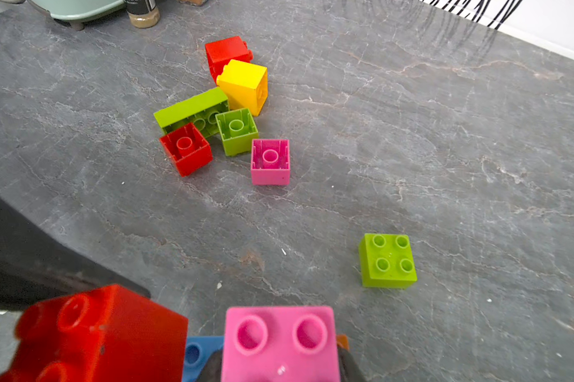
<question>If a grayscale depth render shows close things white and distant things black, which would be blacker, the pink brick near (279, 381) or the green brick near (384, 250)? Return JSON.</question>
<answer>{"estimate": "the green brick"}</answer>
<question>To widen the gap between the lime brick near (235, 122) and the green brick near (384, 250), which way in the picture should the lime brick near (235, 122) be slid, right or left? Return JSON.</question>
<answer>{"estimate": "left"}</answer>
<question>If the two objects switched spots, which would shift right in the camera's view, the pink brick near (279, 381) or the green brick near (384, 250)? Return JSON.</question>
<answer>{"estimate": "the pink brick"}</answer>
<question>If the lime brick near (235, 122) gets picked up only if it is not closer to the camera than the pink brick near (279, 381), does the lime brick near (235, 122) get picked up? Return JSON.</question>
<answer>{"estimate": "yes"}</answer>
